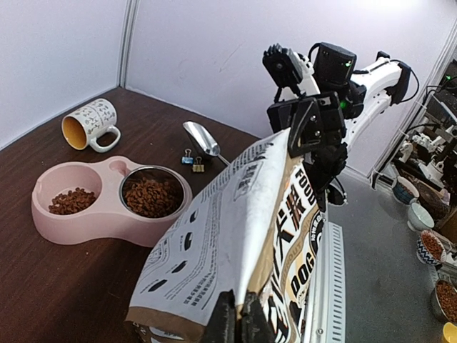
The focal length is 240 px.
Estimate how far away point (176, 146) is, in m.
0.601
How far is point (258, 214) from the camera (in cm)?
12.9
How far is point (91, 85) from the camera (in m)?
0.676
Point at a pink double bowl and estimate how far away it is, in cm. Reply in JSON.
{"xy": [107, 219], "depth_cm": 33.6}
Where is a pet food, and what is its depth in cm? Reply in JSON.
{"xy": [76, 200], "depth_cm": 35.6}
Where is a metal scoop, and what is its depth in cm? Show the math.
Location: (202, 139)
Opposite edges: (197, 150), (213, 138)
Size in pixels = sqrt((213 - 197)^2 + (150 - 138)^2) = 20 px
True size ≈ 5.0 cm
Distance = focal length * true size / size in pixels = 240 * 5.0 / 20 = 60.0 cm
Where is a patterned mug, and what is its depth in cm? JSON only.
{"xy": [86, 124], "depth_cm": 44.4}
